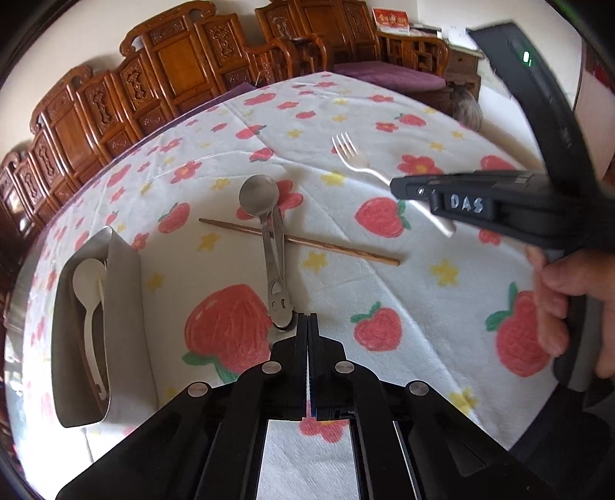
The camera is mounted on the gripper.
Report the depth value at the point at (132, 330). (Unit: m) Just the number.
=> 0.157
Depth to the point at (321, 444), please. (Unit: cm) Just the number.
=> 11.9
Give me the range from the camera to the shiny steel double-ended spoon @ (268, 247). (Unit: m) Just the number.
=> 0.207
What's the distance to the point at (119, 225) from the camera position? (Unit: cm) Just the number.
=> 28.0
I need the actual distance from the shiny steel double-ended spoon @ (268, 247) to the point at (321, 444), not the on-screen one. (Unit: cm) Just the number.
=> 16.3
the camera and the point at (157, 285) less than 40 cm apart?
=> Yes
